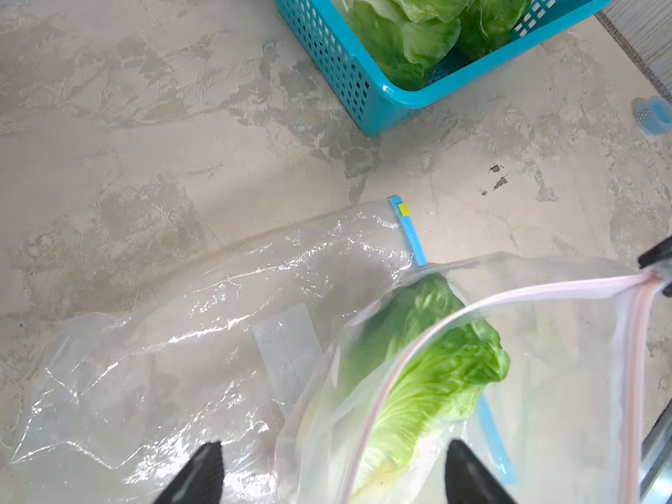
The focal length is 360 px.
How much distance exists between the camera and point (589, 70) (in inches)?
20.70

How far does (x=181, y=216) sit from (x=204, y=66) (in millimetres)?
160

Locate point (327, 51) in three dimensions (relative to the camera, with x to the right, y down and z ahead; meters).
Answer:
(-0.009, -0.187, 0.356)

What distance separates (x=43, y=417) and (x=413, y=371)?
268 millimetres

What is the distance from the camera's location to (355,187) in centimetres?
37.6

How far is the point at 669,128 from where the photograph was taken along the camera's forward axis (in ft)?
1.683

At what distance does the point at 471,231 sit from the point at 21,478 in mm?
432

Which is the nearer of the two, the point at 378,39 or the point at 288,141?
the point at 378,39

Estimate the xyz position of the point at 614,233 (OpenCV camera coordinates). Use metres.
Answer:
(0.348, -0.022, 0.447)

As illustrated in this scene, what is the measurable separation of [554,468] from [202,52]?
52.8cm

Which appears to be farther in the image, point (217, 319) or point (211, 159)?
point (211, 159)

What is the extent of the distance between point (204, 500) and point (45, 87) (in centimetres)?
39.9

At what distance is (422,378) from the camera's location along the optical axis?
8.73 inches

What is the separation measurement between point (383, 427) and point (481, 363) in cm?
7.3

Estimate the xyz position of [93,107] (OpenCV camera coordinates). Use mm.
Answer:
(-226, -126, 334)

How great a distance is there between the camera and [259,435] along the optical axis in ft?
0.950

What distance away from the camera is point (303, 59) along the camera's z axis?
407mm

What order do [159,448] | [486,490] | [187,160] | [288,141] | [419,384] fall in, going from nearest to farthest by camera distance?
[486,490] → [419,384] → [159,448] → [187,160] → [288,141]

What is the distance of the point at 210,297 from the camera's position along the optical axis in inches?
12.20

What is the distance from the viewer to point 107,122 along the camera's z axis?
1.092 feet

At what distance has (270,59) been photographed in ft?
1.298

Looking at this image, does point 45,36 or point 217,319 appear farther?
point 45,36

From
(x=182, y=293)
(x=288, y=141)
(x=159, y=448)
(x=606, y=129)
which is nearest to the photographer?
(x=159, y=448)
